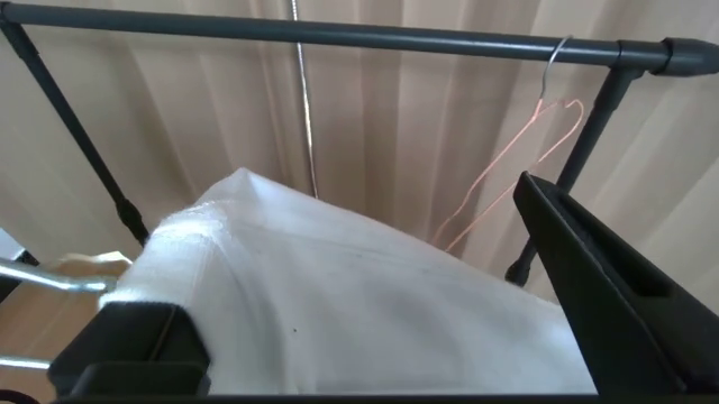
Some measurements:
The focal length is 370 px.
[request] How much is the distance from the spot at pixel (147, 213) to the spot at pixel (564, 288) in cm? Leave out the unit.
[reply] 110.8
[request] Of the spot at pixel (564, 288) and the spot at pixel (147, 213), which has the smaller depth?
[reply] spot at pixel (564, 288)
[request] Give the depth of the spot at pixel (381, 200) relative to the camera. [cm] Leave out the unit.
[reply] 88.3
[request] Which is at less depth: the spot at pixel (506, 183) or the spot at pixel (689, 278)?
[reply] spot at pixel (506, 183)
[request] If I'm looking through this camera, how far away is the spot at pixel (299, 168) in cm? Leave out the unit.
[reply] 83.9
[request] Taking depth into account, what's the distance between the spot at pixel (299, 168) and the spot at pixel (381, 200) in cm? Leave out the unit.
[reply] 20.9
